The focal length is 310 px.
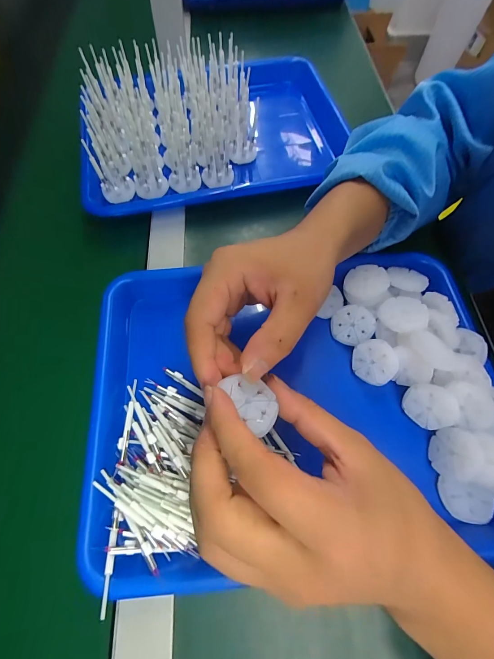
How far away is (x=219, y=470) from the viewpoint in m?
0.155

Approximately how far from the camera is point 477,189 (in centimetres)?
29.7

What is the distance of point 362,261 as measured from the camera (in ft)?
1.002

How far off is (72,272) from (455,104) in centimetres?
72.9

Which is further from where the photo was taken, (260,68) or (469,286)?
(260,68)

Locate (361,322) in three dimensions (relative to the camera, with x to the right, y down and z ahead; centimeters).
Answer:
(10.5, -0.7, 29.1)

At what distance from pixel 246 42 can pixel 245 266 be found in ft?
2.372

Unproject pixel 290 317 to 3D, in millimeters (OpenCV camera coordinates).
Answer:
(25, -7, 185)

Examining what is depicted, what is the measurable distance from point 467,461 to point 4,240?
0.781 metres

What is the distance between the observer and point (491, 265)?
0.301m

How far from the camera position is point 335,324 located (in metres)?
0.298

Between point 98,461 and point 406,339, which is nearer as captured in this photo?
point 98,461

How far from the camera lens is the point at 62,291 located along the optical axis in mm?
696

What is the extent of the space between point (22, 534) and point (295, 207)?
74.9cm

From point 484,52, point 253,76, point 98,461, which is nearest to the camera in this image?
point 98,461

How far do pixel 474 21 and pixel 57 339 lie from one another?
2.528 meters

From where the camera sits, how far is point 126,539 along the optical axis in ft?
0.703

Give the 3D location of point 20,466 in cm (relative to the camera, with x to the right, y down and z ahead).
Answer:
(-48.1, 28.8, 63.2)

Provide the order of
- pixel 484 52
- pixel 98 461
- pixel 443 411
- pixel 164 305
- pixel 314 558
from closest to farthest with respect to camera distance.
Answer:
pixel 314 558
pixel 98 461
pixel 443 411
pixel 164 305
pixel 484 52

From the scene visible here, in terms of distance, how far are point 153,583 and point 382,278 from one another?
29.7 centimetres

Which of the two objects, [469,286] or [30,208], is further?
[30,208]

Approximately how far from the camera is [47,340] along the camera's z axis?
0.707m

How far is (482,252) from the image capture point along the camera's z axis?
309 mm
